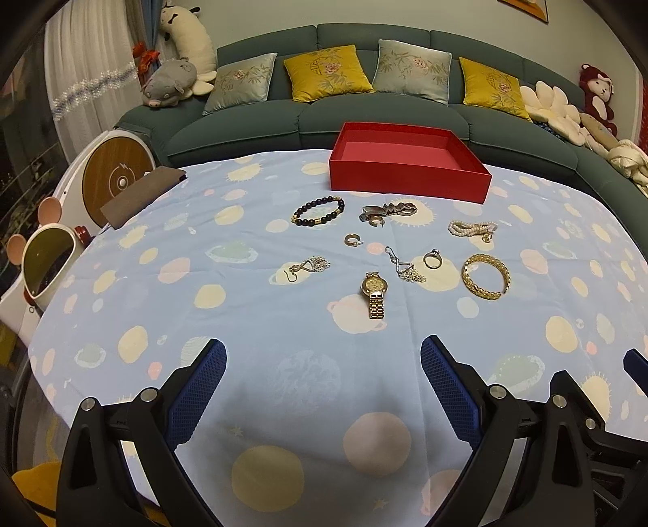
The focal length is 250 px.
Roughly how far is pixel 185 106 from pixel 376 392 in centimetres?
158.6

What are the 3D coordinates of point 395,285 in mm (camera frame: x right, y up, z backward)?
(66, -12, -231)

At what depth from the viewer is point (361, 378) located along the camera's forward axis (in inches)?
6.83

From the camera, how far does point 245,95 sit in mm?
1060

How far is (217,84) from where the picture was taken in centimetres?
108.4

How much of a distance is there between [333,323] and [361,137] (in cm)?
44.8

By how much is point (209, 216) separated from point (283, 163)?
0.185 meters

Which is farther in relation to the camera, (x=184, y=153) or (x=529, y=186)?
(x=184, y=153)

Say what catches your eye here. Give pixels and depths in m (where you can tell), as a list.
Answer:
- brown pouch (142, 195): 0.420 m
- small hoop (351, 239)
- pearl bracelet (472, 228)
- ring (431, 260)
- empty red box (409, 162)
- dark bead bracelet (320, 211)

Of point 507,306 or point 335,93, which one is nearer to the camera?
point 507,306

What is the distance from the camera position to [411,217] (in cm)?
30.2

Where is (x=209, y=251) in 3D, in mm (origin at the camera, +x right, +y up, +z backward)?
(-143, 26, -287)

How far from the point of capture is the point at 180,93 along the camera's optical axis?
902 millimetres

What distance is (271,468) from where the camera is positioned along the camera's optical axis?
12.9cm

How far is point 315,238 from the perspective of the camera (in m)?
0.287

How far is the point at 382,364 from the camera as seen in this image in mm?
180

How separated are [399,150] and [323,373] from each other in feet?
1.508

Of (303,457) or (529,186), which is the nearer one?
(303,457)
